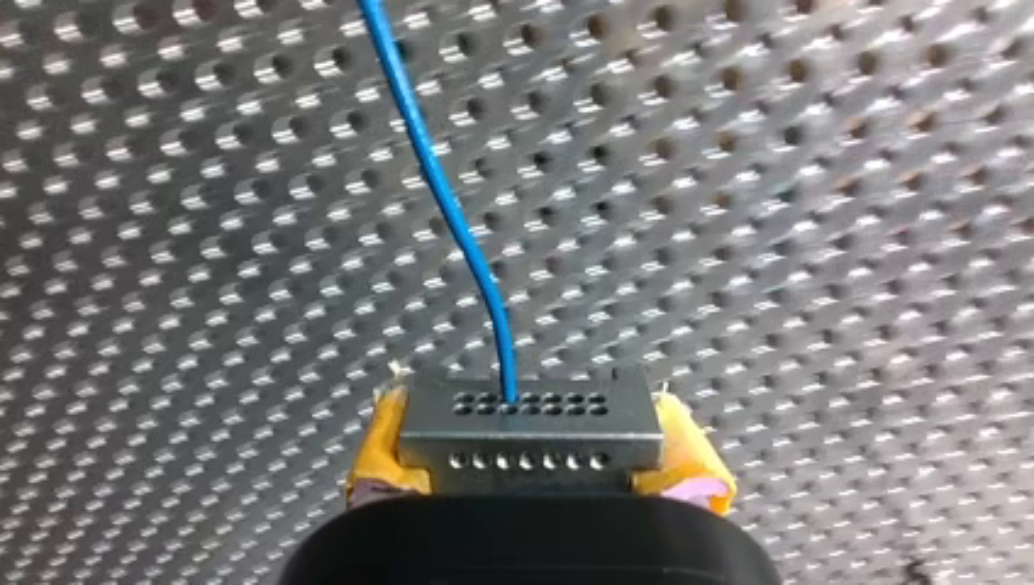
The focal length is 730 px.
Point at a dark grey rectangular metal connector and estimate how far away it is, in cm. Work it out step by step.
Pixel: (564, 442)
Edges: (403, 430), (659, 430)
Size in the image = 659 − 403 = 256 px
Real size ≈ 4.3 cm
Depth = focal length × real size / size in the image = 730 × 4.3 / 256 = 12.3 cm
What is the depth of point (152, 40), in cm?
23.2
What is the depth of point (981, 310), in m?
0.265
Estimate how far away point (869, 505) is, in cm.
32.5
